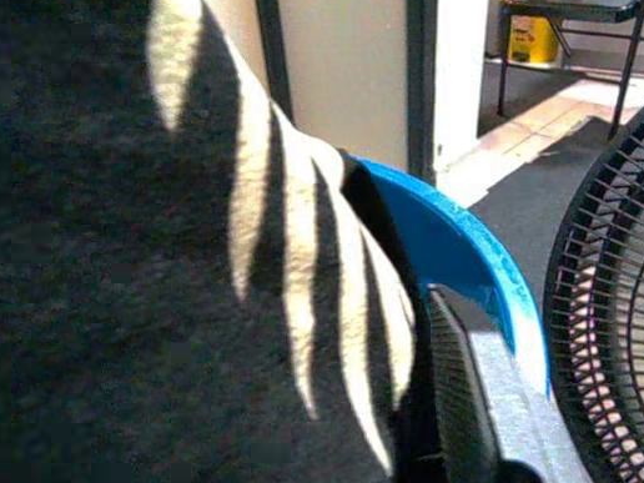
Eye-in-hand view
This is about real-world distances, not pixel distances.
Point (615, 280) lies at a distance from point (165, 23) of about 11.7 inches.
Point (472, 162) lies at a distance from point (306, 372) of about 49.8 inches.
Point (523, 414) lies at a distance from point (640, 328) of about 10.5 inches.
Comparing point (523, 414) with point (306, 372), the nearer to the camera is point (523, 414).
From the viewpoint of this photo, point (187, 222) is 3.3 inches away.
The depth of point (615, 280) minus the depth of point (165, 23) comes out to 8.4 inches.
